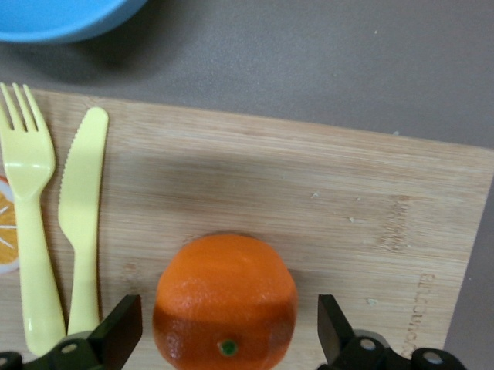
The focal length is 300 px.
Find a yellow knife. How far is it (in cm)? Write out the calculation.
Pixel: (82, 223)
Edges: (58, 220), (98, 221)
Size in pixels = √((98 - 58)² + (221 - 220)²) = 40 px
True size ≈ 2.2 cm
Distance = focal length · true size / size in pixels = 300 · 2.2 / 40 = 16.5 cm
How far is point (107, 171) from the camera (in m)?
0.168
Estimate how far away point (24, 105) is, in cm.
15.1
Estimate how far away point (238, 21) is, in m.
0.168
